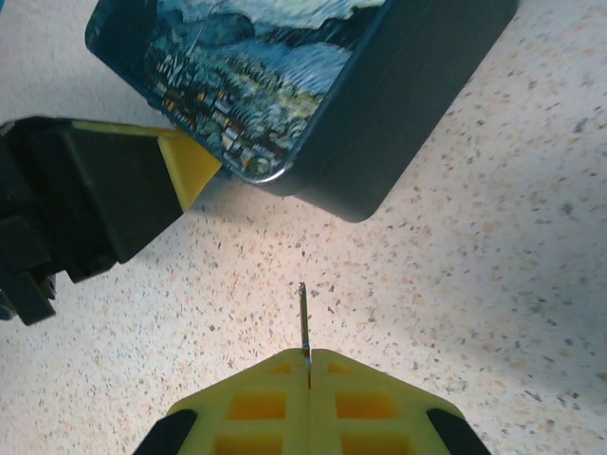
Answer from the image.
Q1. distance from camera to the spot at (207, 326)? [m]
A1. Roughly 0.216 meters

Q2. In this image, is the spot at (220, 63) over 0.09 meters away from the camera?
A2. Yes

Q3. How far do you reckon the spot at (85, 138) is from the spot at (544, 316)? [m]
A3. Roughly 0.183 meters

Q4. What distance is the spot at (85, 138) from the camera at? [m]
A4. Roughly 0.141 meters

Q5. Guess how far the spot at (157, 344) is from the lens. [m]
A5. Roughly 0.236 meters

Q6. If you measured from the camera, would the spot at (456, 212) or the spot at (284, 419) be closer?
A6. The spot at (284, 419)

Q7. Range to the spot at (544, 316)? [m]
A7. Roughly 0.133 meters

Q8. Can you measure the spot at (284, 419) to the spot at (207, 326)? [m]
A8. Roughly 0.165 meters

